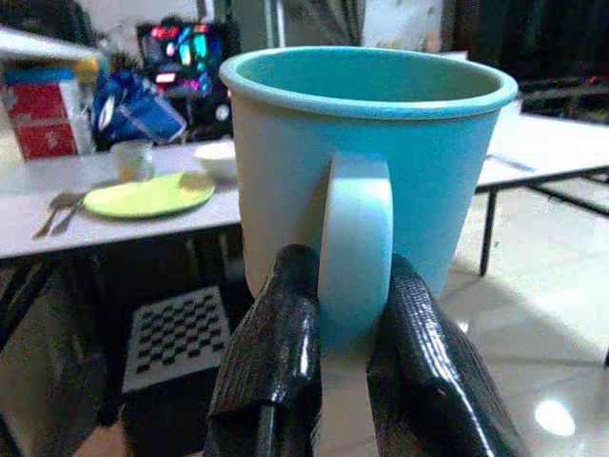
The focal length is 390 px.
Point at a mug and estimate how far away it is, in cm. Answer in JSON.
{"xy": [381, 170], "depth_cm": 8.1}
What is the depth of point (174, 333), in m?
1.009
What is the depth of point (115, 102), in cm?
113.0
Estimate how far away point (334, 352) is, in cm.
7.9
